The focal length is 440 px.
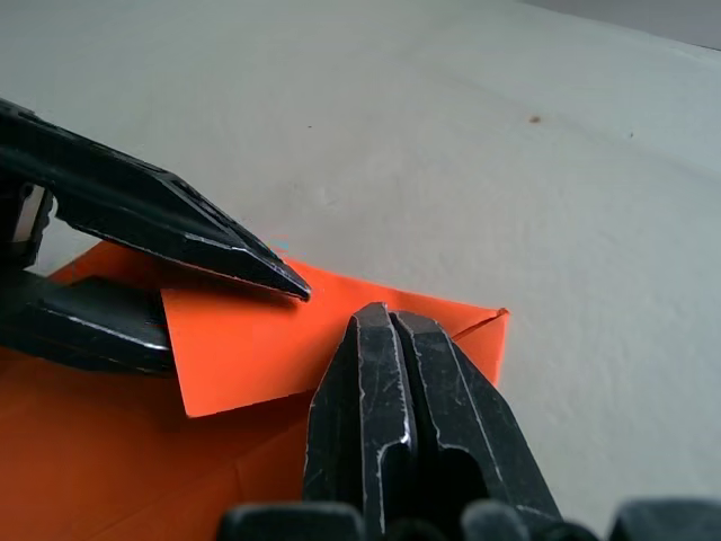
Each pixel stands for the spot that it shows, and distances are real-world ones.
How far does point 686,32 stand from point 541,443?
0.16 m

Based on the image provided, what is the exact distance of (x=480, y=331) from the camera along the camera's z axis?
10.7cm

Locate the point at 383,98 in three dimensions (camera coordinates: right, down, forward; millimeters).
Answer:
(8, -64, 167)

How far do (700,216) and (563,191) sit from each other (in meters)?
0.03

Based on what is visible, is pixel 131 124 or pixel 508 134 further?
pixel 131 124

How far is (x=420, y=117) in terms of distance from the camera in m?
0.16

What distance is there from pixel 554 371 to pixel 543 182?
0.195 feet

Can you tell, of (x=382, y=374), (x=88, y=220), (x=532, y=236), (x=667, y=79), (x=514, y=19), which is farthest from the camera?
(x=514, y=19)

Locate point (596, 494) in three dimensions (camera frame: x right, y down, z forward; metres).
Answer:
(0.045, 0.043, 0.084)

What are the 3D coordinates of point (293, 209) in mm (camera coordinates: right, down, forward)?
(-22, -19, 143)

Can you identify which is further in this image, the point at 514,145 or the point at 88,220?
the point at 514,145

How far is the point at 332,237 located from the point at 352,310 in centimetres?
2.9

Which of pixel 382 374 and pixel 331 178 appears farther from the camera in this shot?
pixel 331 178

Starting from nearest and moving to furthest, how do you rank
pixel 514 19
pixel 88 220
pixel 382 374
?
pixel 382 374 → pixel 88 220 → pixel 514 19

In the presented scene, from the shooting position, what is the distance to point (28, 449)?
100 mm

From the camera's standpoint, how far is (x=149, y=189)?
0.10 m

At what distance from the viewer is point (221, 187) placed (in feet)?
0.51

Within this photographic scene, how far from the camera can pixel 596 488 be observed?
0.08 metres

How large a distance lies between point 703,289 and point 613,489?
54mm

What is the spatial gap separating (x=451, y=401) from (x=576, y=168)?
0.10 m

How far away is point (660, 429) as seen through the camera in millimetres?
88

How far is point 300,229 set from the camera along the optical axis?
0.14 m

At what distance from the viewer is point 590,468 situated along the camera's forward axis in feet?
0.28
